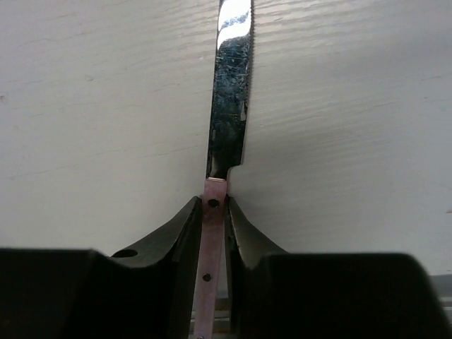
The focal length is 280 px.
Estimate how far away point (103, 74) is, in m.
0.136
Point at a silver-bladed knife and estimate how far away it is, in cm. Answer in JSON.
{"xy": [234, 34], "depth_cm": 12.1}
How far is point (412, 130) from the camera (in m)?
0.124
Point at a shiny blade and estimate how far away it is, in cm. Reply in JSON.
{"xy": [233, 58], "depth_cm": 12.4}
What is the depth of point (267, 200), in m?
0.142
